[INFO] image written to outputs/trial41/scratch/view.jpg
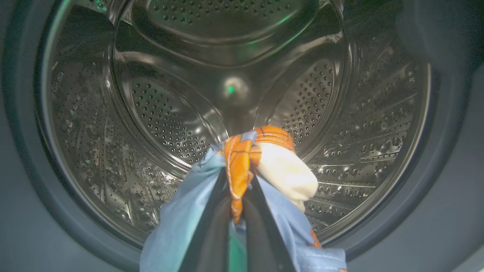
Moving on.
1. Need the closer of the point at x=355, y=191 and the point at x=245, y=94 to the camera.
the point at x=355, y=191
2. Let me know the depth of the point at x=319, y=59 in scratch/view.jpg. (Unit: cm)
about 36.9 cm
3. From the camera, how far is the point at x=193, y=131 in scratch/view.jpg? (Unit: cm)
about 42.3 cm
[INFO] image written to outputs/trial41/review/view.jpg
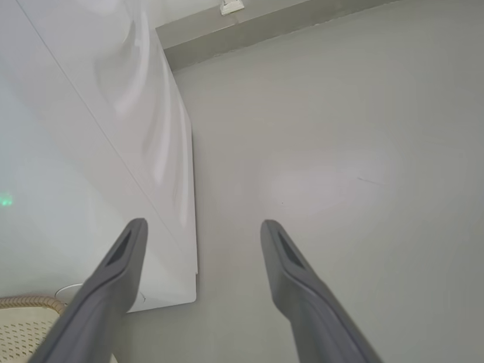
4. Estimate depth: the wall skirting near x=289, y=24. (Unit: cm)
about 90.8 cm
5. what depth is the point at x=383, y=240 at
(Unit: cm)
about 42.7 cm
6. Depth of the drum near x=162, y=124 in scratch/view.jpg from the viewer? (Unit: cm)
about 40.4 cm
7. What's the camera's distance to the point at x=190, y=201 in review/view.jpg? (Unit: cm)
about 48.5 cm
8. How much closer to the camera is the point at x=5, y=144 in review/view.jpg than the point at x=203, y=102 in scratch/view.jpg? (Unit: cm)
23.7 cm
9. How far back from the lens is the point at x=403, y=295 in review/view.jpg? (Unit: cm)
about 37.2 cm
